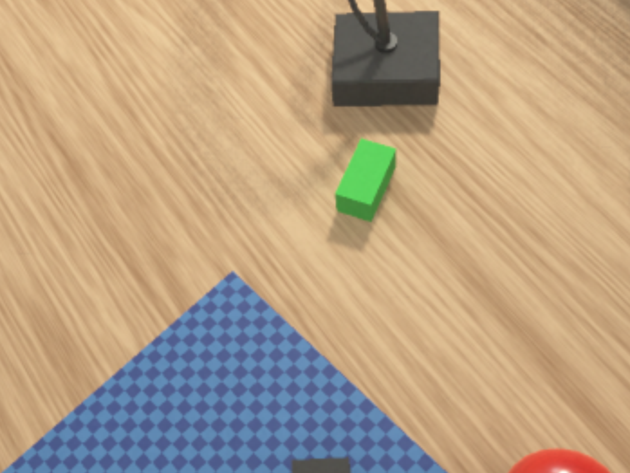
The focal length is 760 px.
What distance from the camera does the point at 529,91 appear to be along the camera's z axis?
0.68 metres

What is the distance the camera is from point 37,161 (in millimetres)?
682

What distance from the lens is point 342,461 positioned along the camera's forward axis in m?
0.49

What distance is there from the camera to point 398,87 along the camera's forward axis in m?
0.66

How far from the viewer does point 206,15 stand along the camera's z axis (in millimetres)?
752

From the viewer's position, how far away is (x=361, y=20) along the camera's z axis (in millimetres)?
651
